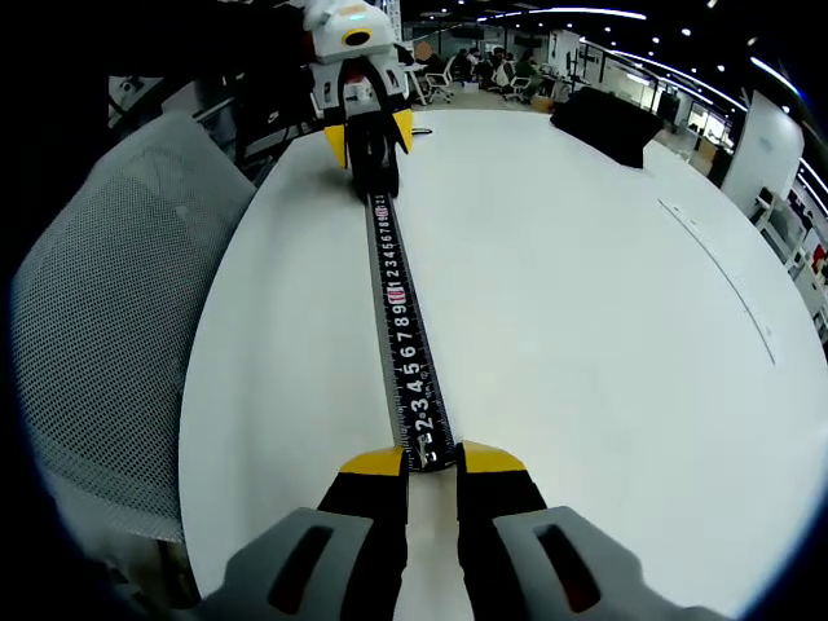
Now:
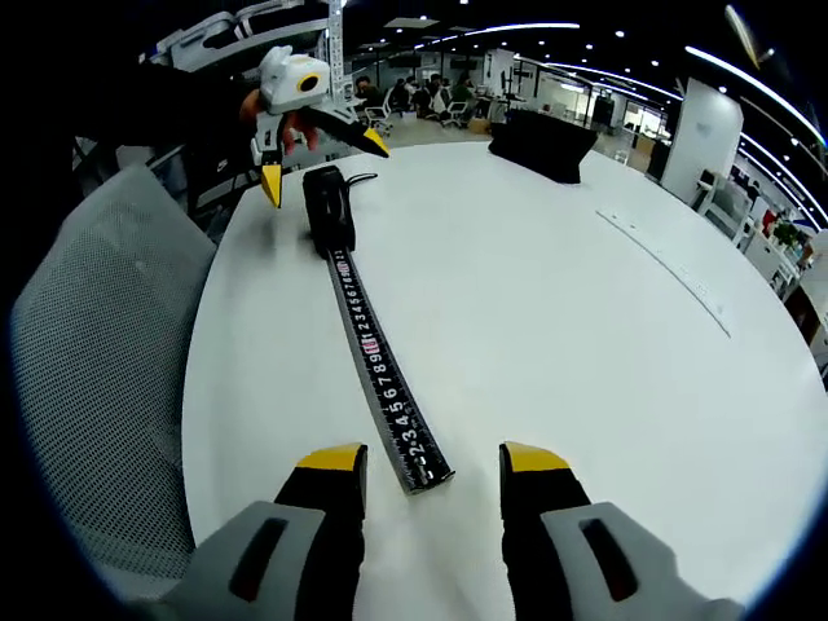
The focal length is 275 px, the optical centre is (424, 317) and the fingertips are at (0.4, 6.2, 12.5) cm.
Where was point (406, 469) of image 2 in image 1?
[407, 444]
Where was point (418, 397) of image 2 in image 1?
[438, 362]
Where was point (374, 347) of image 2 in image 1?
[400, 297]
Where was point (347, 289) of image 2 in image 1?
[382, 233]
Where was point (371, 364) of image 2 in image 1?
[393, 315]
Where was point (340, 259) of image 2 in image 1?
[380, 203]
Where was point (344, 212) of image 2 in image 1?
[388, 157]
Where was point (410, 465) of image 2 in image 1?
[412, 441]
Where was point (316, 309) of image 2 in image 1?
[347, 256]
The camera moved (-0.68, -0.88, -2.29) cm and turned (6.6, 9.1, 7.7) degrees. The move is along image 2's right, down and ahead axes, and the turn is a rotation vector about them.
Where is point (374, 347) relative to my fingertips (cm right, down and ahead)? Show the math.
In image 1: (400, 297)
Lens distortion: small
Corrected for the turn = (400, 297) rotated by (-6.6, -9.1, -7.7) degrees = (355, 335)
Shift in x = 355 − 374 = -19 px
Pixels from centre = 355 − 424 = -69 px
Depth = (focal length × move right − pixels from centre × move ahead) ÷ shift = (275 × (-0.68) − (-69) × (-2.29)) ÷ (-19) = (-187 − 158.01) ÷ (-19) = -345.01 ÷ (-19) = 18.2 cm
Right of the camera = (x − centre x) × depth ÷ focal length = (374 − 424) × 18.2 ÷ 275 = -3.3 cm
Down from the camera = (y − centre y) × depth ÷ focal length = (347 − 317) × 18.2 ÷ 275 = 2.0 cm
Offset = (right, down, depth) − fingertips = (-3.3, 2.0, 18.2) − (0.4, 6.2, 12.5) = (-3.7, -4.2, 5.7) cm
Is that point where the fingertips would close? no
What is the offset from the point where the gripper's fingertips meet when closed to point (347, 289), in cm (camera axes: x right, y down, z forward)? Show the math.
In image 1: (382, 233)
Lens distortion: small
Corrected for the turn = (382, 233) rotated by (-6.6, -9.1, -7.7) degrees = (329, 273)
Shift in x = 329 − 347 = -18 px
Pixels from centre = 329 − 424 = -95 px
Depth = (focal length × move right − pixels from centre × move ahead) ÷ shift = (275 × (-0.68) − (-95) × (-2.29)) ÷ (-18) = (-187 − 217.55) ÷ (-18) = -404.55 ÷ (-18) = 22.5 cm
Right of the camera ≈ -6.5 cm
Down from the camera ≈ -2.4 cm
Offset = (right, down, depth) − fingertips = (-6.5, -2.4, 22.5) − (0.4, 6.2, 12.5) = (-6.9, -8.6, 10.0) cm
Is that point where the fingertips would close? no
